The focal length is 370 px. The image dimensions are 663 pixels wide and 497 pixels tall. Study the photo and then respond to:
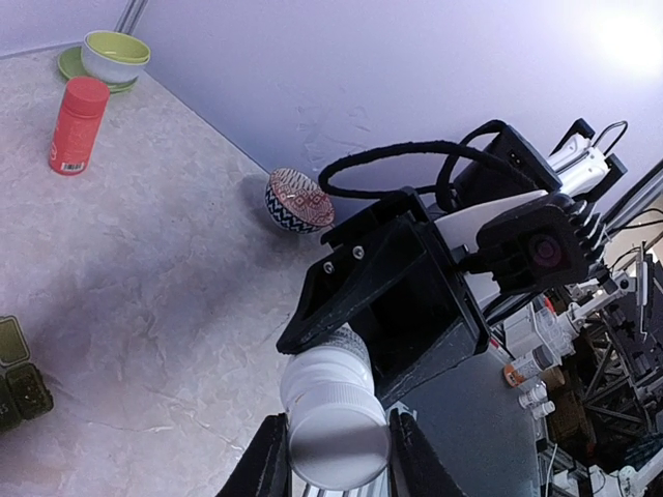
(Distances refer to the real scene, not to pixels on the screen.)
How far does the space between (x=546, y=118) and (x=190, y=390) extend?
2.208 ft

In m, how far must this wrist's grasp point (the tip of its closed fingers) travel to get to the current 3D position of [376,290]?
0.07

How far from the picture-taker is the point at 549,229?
0.403 feet

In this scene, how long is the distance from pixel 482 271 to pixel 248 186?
1.512 feet

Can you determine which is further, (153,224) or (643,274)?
(643,274)

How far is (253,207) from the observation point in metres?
0.54

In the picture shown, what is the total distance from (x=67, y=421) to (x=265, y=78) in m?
0.62

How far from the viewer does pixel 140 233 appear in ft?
1.23

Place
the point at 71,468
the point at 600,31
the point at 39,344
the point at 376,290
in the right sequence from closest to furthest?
1. the point at 376,290
2. the point at 71,468
3. the point at 39,344
4. the point at 600,31

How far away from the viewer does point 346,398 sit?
0.09 metres

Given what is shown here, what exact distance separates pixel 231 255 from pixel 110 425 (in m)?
0.26

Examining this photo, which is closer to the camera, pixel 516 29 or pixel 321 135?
pixel 516 29

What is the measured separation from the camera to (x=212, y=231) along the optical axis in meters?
0.46

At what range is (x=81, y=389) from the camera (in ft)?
0.77

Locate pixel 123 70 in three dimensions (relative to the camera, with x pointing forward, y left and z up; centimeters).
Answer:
(44.9, 31.8, 27.2)

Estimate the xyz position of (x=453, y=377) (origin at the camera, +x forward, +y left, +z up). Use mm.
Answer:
(586, -209, -223)

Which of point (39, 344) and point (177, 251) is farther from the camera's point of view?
point (177, 251)

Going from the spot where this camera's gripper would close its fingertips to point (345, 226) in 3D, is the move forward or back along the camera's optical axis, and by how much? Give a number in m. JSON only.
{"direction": "forward", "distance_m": 0.106}

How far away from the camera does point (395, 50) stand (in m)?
0.56

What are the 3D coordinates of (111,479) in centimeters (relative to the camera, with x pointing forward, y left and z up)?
(20.6, 17.0, -17.7)

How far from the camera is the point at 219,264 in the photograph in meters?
0.43

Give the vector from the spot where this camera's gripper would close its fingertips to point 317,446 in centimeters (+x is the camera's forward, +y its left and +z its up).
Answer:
(-1.0, 0.5, 0.0)

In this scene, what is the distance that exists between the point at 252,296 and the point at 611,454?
2747 millimetres

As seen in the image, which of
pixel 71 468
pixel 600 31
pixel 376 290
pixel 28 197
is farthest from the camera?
pixel 600 31

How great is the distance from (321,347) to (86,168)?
40.9 centimetres

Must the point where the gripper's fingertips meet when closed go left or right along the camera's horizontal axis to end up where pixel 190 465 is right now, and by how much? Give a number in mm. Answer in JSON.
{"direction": "left", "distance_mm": 122}

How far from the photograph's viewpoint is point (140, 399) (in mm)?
267
